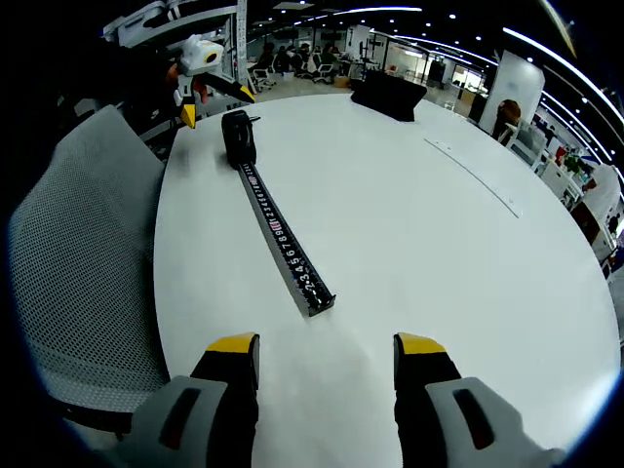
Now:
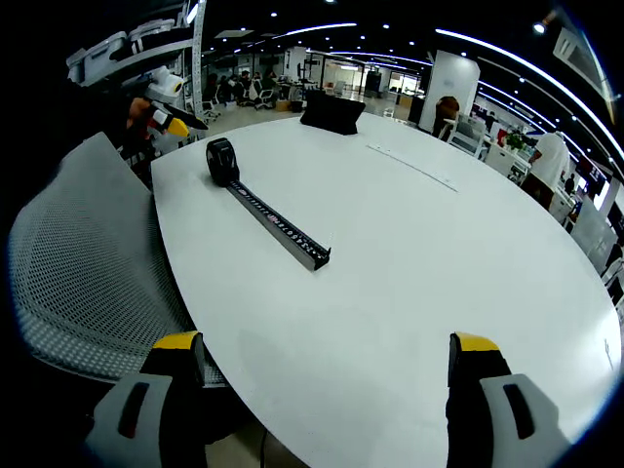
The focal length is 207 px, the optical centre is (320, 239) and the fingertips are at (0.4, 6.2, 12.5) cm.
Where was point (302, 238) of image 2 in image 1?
[304, 265]
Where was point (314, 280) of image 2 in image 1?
[308, 329]
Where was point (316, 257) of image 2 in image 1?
[316, 300]
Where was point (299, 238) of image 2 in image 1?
[301, 264]
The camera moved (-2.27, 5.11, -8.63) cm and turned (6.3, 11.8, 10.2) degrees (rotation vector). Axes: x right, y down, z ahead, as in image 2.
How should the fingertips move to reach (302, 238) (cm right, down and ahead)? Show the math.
Match in image 1: (304, 265)
Lens distortion: small
Without the rotation = (304, 265) rotated by (-6.3, -11.8, -10.2) degrees = (266, 296)
Disparity in y = 296 − 238 = 58 px
Pixels from centre = 296 − 239 = 57 px
Depth = (focal length × move down − pixels from centre × move ahead) ÷ disparity = (207 × 5.11 − 57 × (-8.63)) ÷ 58 = (1057.77 − (-491.91)) ÷ 58 = 1549.68 ÷ 58 = 26.7 cm
Right of the camera = (x − centre x) × depth ÷ focal length = (302 − 320) × 26.7 ÷ 207 = -2.3 cm
Down from the camera = (y − centre y) × depth ÷ focal length = (238 − 239) × 26.7 ÷ 207 = -0.1 cm
From the fingertips = (right, down, depth) − fingertips = (-2.3, -0.1, 26.7) − (0.4, 6.2, 12.5) = (-2.7, -6.3, 14.2) cm
Between the fingers? no
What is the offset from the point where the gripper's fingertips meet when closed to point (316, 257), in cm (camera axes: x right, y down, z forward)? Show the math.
Match in image 1: (316, 300)
Lens distortion: small
Without the rotation = (316, 300) rotated by (-6.3, -11.8, -10.2) degrees = (286, 331)
Disparity in y = 331 − 257 = 74 px
Pixels from centre = 331 − 239 = 92 px
Depth = (focal length × move down − pixels from centre × move ahead) ÷ disparity = (207 × 5.11 − 92 × (-8.63)) ÷ 74 = (1057.77 − (-793.96)) ÷ 74 = 1851.73 ÷ 74 = 25.0 cm
Right of the camera = (x − centre x) × depth ÷ focal length = (316 − 320) × 25.0 ÷ 207 = -0.5 cm
Down from the camera = (y − centre y) × depth ÷ focal length = (257 − 239) × 25.0 ÷ 207 = 2.2 cm
From the fingertips = (right, down, depth) − fingertips = (-0.5, 2.2, 25.0) − (0.4, 6.2, 12.5) = (-0.9, -4.0, 12.5) cm
Between the fingers? no
